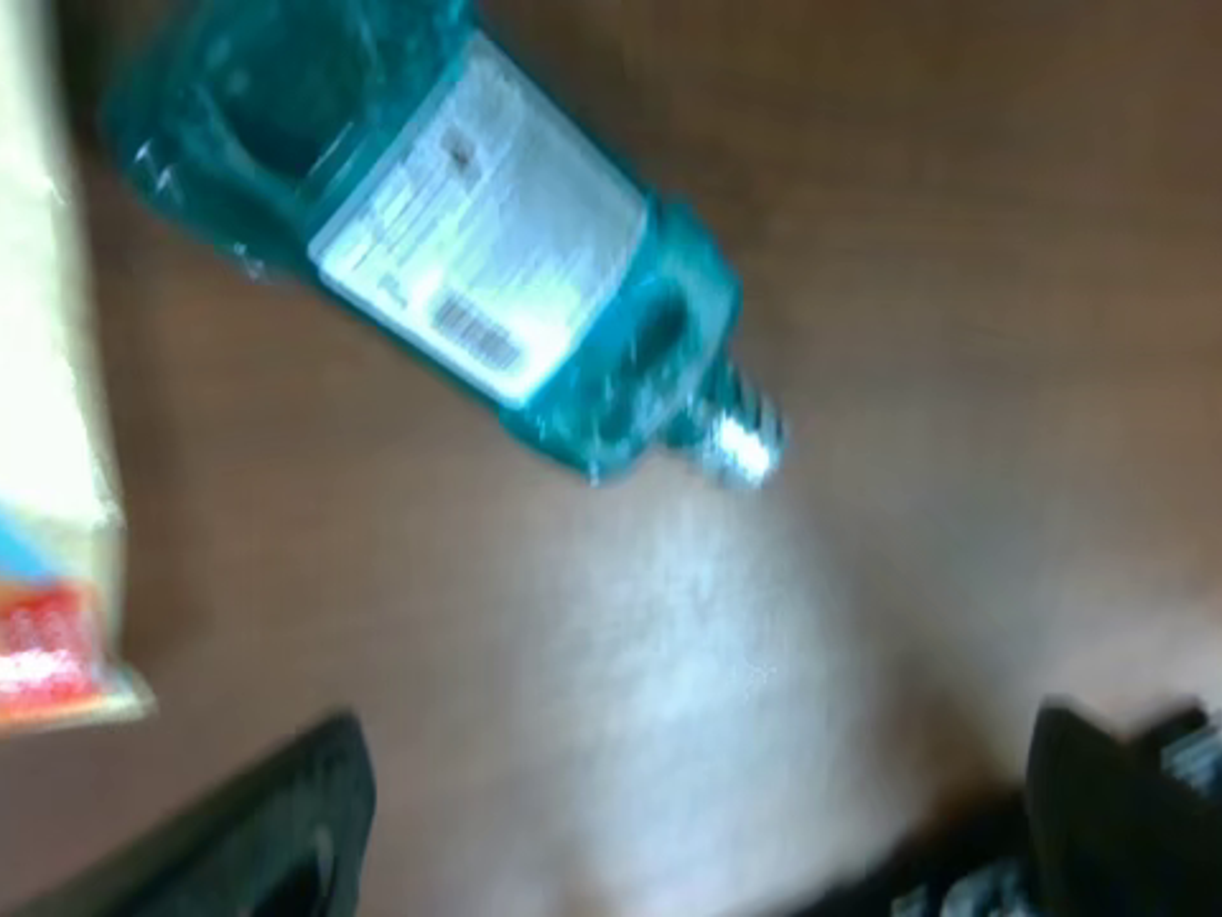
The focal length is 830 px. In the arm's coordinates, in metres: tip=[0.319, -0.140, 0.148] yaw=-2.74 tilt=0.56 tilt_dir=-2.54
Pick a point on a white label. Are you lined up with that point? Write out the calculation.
White label: at (479, 240)
Where the gripper would land: (394, 406)
Gap right in the image ≈ 0.017 m
Gap up in the image ≈ 0.046 m
Image right, in the arm's axes = (cos(yaw), sin(yaw)) = (cos(-2.74), sin(-2.74)) = (-0.920, -0.391)
Image up, in the arm's axes = (-sin(yaw), cos(yaw)) = (0.391, -0.920)
Move = gap right × image right + gap up × image up = 0.017 × (-0.920, -0.391) + 0.046 × (0.391, -0.920) = (0.002, -0.049) m
New position = tip + move = (0.319, -0.140) + (0.002, -0.049) = (0.321, -0.189) m
Distance to move = √(0.002² + (-0.049)²) = 0.049 m
Lined up (within 0.02 m)? 0.049 ≥ 0.02, so no
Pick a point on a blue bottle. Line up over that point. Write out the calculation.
Blue bottle: at (332, 128)
Where the gripper would land: (394, 406)
Gap right in the image ≈ -0.011 m
Gap up in the image ≈ 0.069 m
Image right, in the arm's axes = (cos(yaw), sin(yaw)) = (cos(-2.74), sin(-2.74)) = (-0.920, -0.391)
Image up, in the arm's axes = (-sin(yaw), cos(yaw)) = (0.391, -0.920)
Move = gap right × image right + gap up × image up = -0.011 × (-0.920, -0.391) + 0.069 × (0.391, -0.920) = (0.037, -0.059) m
New position = tip + move = (0.319, -0.140) + (0.037, -0.059) = (0.356, -0.199) m
Distance to move = √(0.037² + (-0.059)²) = 0.070 m
Lined up to begin with (within 0.02 m)? 0.070 ≥ 0.02, so no
